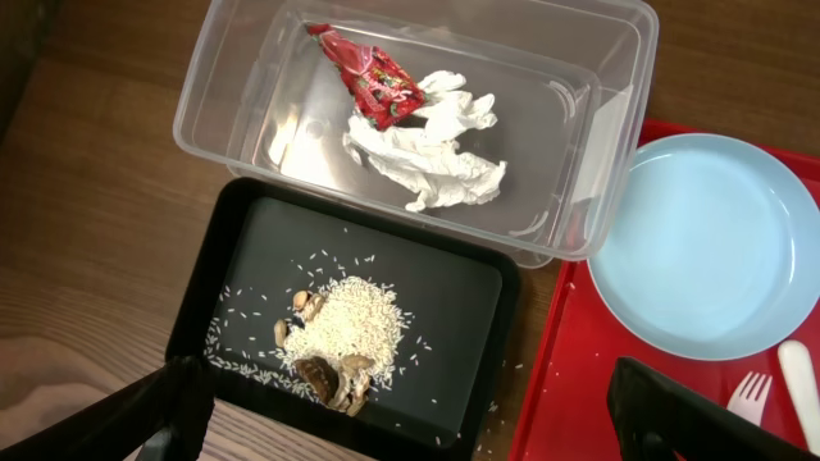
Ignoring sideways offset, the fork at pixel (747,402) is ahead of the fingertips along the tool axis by 16.8 centimeters.
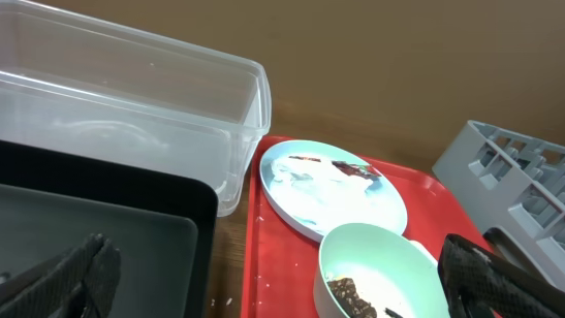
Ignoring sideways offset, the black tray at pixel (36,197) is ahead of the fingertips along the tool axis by 16.1 centimeters.
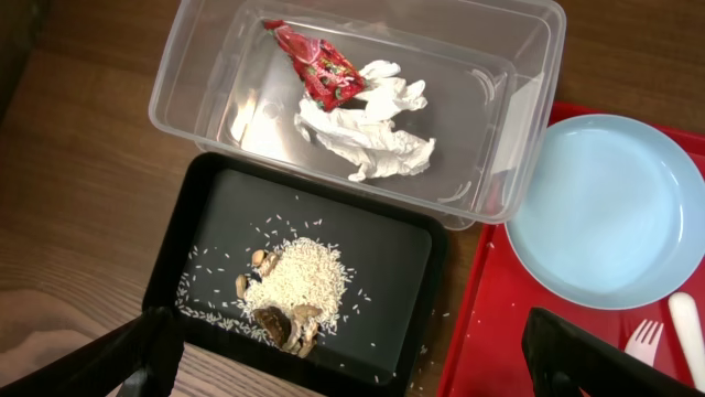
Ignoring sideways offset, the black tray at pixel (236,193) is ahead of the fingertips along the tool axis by 28.4 centimeters.
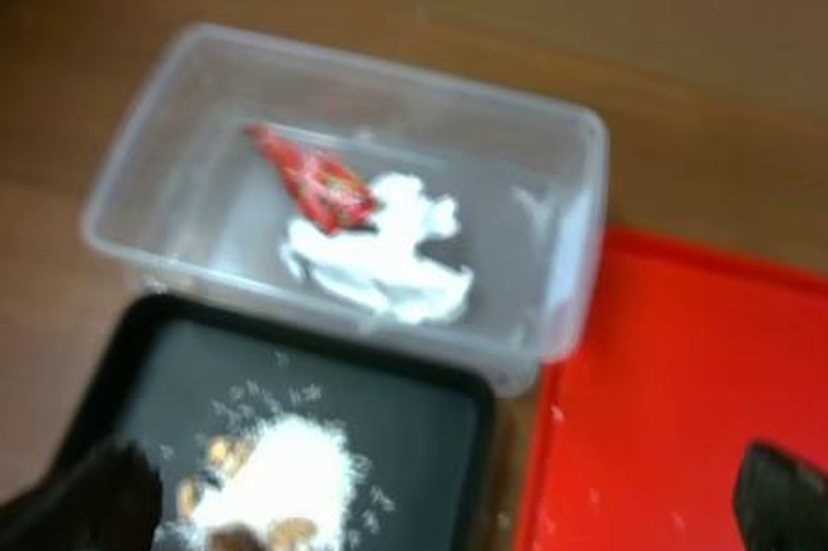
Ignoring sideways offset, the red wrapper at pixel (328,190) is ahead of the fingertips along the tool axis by 37.6 centimeters.
